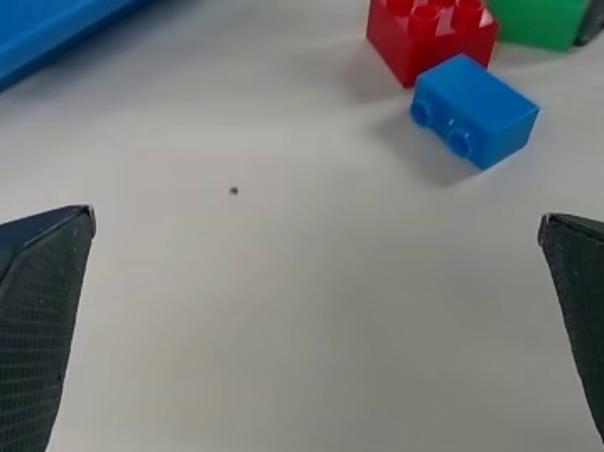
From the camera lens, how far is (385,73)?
0.746ft

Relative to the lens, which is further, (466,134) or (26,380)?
(466,134)

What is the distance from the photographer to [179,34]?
24.0 cm

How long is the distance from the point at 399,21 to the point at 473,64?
0.03m

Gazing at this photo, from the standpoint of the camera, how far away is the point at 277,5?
0.829 feet

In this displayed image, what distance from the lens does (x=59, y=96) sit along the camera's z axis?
0.22 metres

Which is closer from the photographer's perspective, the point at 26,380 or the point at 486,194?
the point at 26,380

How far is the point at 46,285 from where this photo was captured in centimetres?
8.1

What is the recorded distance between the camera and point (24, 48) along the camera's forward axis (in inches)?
7.37

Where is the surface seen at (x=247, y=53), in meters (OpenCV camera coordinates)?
(-0.019, -0.062, 0.234)

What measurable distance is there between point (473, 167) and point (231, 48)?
96 mm

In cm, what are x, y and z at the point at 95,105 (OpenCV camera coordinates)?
(-6.8, -4.0, 21.6)

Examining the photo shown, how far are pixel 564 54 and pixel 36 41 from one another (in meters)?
0.17

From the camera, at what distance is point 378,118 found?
21.3 centimetres

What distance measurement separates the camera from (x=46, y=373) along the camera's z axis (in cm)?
8.1

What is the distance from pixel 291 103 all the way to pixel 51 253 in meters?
0.14

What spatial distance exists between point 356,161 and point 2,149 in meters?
0.11

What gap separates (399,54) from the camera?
0.22 meters

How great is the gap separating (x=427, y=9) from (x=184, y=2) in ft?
0.32

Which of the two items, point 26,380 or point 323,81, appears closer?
point 26,380

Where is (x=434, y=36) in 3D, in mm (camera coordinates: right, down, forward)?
(42, -61, 212)
